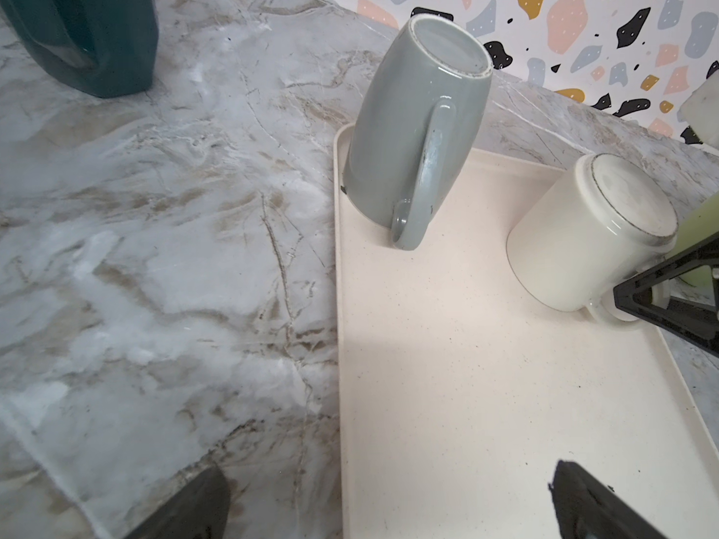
Tool frame: the handle at 413,212's up/down offset from the tool axis? 42 millimetres up
Tool frame: the white mug at 598,228's up/down offset from the tool axis? 31 millimetres up
What is the lateral distance, with direction, from the gripper tips to the handle at 413,212? 12 millimetres right
Along the direction of approach, how far does the handle at 413,212 lie ahead of the tips? 130 millimetres
Looking at the image, how far left or right of the fingertips is the white mug at 598,228? 130 millimetres right
